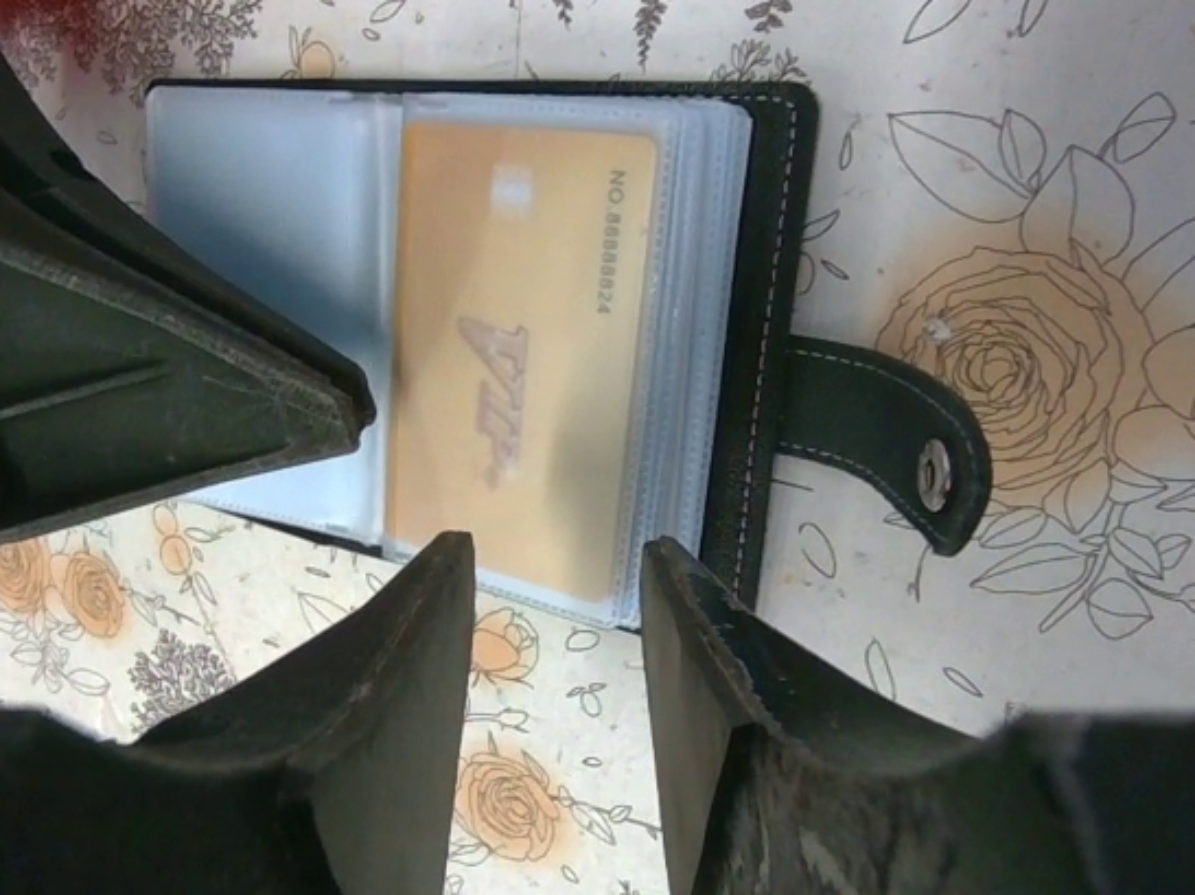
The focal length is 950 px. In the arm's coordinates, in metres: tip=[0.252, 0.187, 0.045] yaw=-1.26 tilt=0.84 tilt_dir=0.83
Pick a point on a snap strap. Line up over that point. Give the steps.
Snap strap: at (894, 454)
Where the gripper would land: (634, 518)
Gap right in the image ≈ 0.043 m
Gap up in the image ≈ 0.013 m
Image right, in the arm's axes = (cos(yaw), sin(yaw)) = (cos(-1.26), sin(-1.26)) = (0.306, -0.952)
Image up, in the arm's axes = (-sin(yaw), cos(yaw)) = (0.952, 0.306)
Move = gap right × image right + gap up × image up = 0.043 × (0.306, -0.952) + 0.013 × (0.952, 0.306) = (0.026, -0.037) m
New position = tip + move = (0.252, 0.187) + (0.026, -0.037) = (0.278, 0.150) m
Distance to move = √(0.026² + (-0.037)²) = 0.045 m
Already lined up (within 0.02 m)? 0.045 ≥ 0.02, so no
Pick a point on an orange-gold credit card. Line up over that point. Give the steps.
Orange-gold credit card: at (521, 366)
Where the gripper would land: (634, 518)
Gap right in the image ≈ -0.023 m
Gap up in the image ≈ 0.027 m
Image right, in the arm's axes = (cos(yaw), sin(yaw)) = (cos(-1.26), sin(-1.26)) = (0.306, -0.952)
Image up, in the arm's axes = (-sin(yaw), cos(yaw)) = (0.952, 0.306)
Move = gap right × image right + gap up × image up = -0.023 × (0.306, -0.952) + 0.027 × (0.952, 0.306) = (0.019, 0.030) m
New position = tip + move = (0.252, 0.187) + (0.019, 0.030) = (0.271, 0.217) m
Distance to move = √(0.019² + 0.030²) = 0.036 m
Already lined up (within 0.02 m)? 0.036 ≥ 0.02, so no
